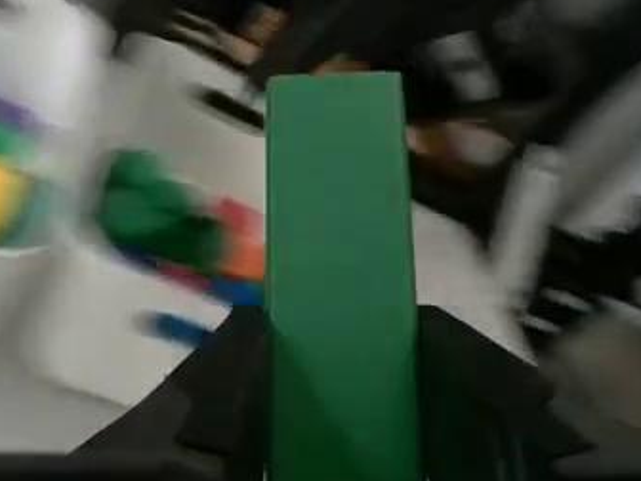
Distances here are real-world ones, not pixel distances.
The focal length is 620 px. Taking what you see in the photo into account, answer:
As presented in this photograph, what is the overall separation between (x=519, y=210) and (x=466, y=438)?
526mm

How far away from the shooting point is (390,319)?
0.326 feet

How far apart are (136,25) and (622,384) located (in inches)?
97.09

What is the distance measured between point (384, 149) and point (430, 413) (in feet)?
0.142

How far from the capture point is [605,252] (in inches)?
28.93

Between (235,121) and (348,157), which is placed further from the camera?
(235,121)

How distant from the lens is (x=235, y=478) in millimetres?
66

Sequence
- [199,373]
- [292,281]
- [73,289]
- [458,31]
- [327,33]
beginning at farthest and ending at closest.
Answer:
[73,289]
[458,31]
[327,33]
[292,281]
[199,373]

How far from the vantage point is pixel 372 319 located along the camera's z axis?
0.326ft

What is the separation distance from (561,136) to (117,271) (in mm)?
477

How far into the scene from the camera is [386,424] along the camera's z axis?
9.6 cm

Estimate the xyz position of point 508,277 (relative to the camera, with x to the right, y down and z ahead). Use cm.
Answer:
(16.5, 3.3, 56.4)

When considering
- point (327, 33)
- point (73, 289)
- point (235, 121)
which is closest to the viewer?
point (327, 33)

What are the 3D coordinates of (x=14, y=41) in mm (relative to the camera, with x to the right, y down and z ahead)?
(-166, -108, 318)

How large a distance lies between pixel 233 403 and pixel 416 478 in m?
0.039

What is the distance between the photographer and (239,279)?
315 millimetres

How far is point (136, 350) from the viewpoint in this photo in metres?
0.236

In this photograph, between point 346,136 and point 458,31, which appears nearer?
point 346,136

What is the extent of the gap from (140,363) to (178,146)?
185mm

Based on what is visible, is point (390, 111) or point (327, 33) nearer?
point (390, 111)

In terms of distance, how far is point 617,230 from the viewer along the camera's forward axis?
0.735m

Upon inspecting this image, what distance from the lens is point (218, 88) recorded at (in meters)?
0.371

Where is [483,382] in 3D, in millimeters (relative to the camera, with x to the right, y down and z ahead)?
(19, 17, 76)
